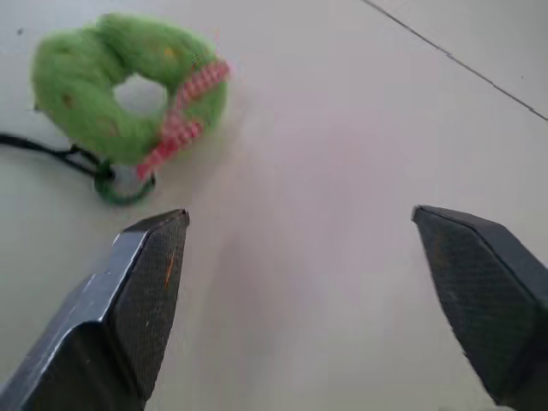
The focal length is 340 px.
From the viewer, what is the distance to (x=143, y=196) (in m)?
0.141

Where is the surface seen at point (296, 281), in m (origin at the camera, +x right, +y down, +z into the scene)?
(0.011, 0.031, 0.136)

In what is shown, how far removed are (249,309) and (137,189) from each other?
0.224 feet

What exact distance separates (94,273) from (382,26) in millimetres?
256

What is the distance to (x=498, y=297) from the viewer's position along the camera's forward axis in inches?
2.58

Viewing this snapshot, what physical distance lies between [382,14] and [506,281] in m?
0.248

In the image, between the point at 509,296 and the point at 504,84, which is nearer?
the point at 509,296

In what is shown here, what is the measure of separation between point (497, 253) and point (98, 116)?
126 mm

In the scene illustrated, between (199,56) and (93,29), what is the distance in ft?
0.130

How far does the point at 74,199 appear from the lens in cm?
13.5

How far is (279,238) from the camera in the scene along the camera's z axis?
143 millimetres

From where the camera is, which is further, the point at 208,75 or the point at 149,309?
the point at 208,75

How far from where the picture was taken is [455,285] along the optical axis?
0.080 metres

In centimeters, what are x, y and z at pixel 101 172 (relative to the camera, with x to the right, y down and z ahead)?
(-7.1, -1.4, 14.2)

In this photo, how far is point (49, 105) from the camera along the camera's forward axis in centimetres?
11.8

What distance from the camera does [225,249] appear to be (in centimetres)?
13.5

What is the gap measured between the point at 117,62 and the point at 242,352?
11.8 centimetres

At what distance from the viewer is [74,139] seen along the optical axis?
0.124 m

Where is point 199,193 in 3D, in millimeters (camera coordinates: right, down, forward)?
(-30, -5, 146)

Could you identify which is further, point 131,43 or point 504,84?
point 504,84

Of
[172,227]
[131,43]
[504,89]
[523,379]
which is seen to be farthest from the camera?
[504,89]

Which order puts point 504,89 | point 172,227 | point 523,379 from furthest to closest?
point 504,89 > point 172,227 > point 523,379

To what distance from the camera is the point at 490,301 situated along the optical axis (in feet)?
0.223
